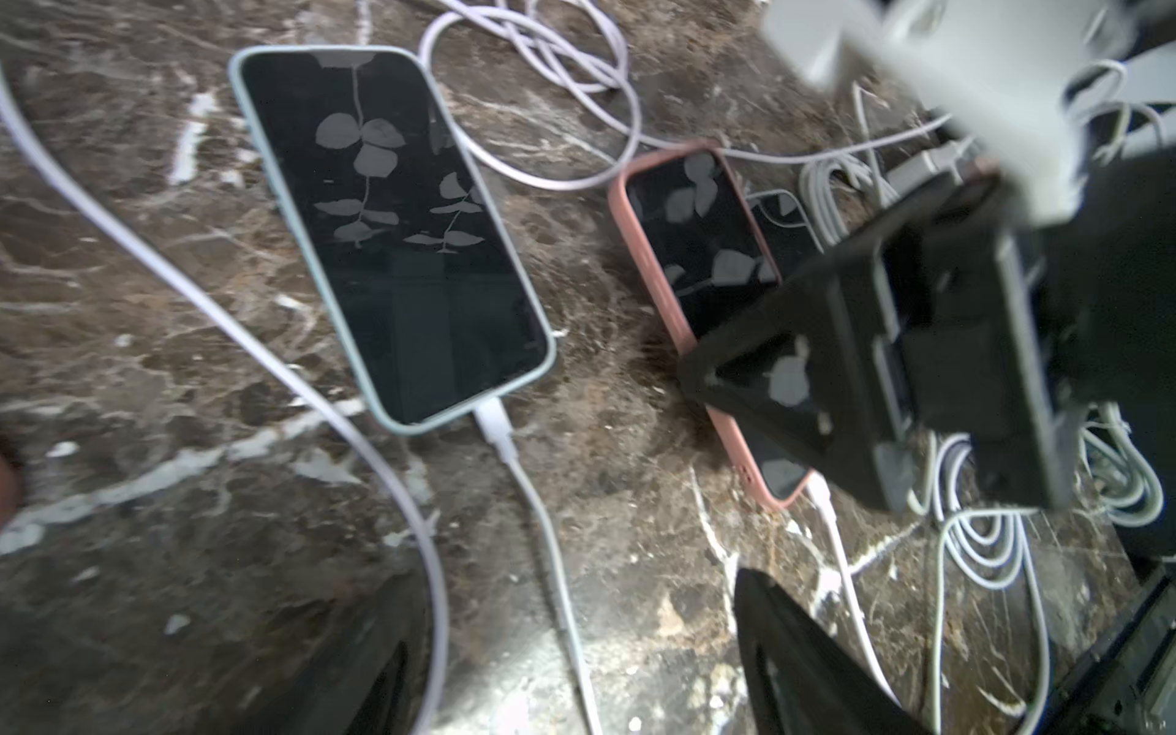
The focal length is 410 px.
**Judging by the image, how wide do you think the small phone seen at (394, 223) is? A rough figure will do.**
0.08 meters

